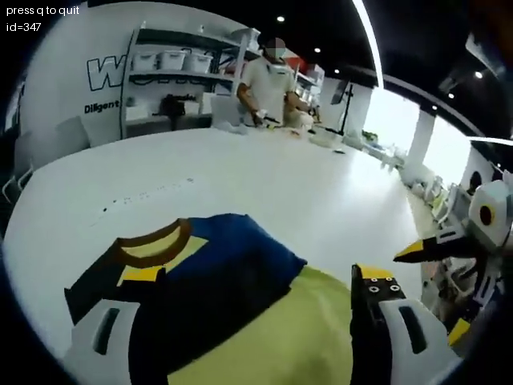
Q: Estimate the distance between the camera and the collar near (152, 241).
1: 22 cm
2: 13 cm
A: 1: 22 cm
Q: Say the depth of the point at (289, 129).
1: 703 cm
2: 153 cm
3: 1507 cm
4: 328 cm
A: 2: 153 cm
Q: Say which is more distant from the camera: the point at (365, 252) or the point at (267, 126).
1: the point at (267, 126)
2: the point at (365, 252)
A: 1: the point at (267, 126)
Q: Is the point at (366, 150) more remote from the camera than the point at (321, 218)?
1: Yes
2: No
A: 1: Yes
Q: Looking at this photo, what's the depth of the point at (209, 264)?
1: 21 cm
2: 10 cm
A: 1: 21 cm
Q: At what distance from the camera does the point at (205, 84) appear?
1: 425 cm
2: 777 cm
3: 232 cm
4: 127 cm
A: 3: 232 cm
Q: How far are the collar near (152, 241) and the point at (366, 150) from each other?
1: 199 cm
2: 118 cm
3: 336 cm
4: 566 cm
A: 3: 336 cm
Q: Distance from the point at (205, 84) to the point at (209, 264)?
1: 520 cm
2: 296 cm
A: 2: 296 cm
